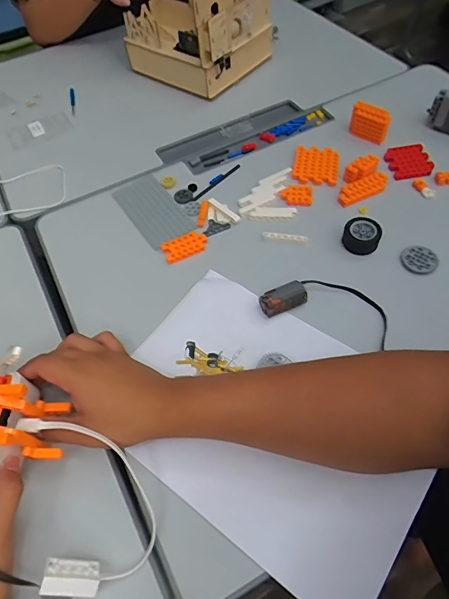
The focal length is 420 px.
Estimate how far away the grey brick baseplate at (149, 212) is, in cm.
55.8
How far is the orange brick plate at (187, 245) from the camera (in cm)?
51.4
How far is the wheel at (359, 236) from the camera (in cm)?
50.1
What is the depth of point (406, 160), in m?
0.573
